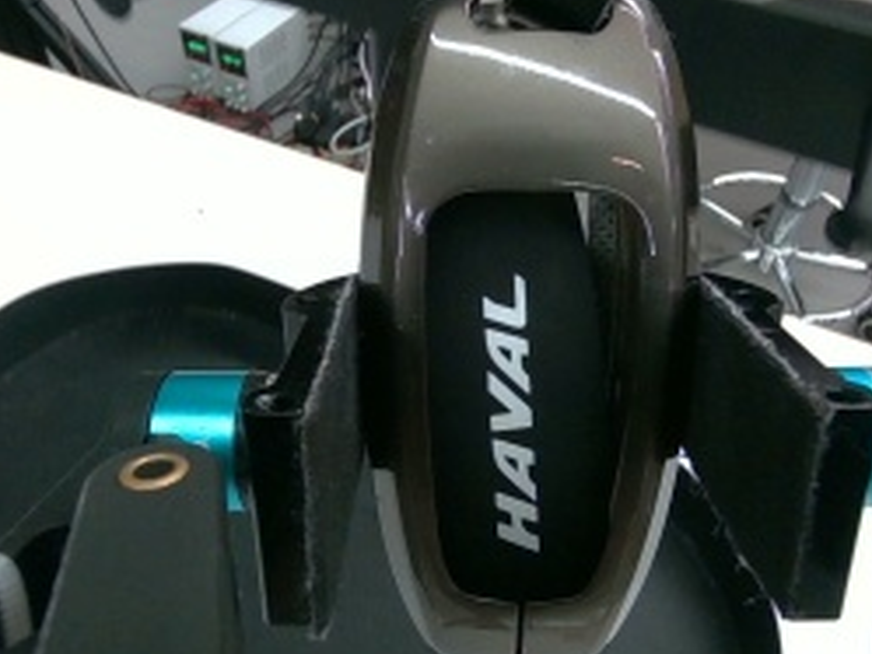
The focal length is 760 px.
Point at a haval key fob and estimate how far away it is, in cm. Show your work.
Location: (530, 260)
Edges: (365, 321), (670, 321)
Span in the image = 670 − 365 = 305 px
Actual span ≈ 3.3 cm
Distance = focal length × actual span ÷ span in the image = 760 × 3.3 ÷ 305 = 8.2 cm
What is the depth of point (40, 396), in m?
0.30
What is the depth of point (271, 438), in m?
0.07
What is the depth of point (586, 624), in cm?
8.9
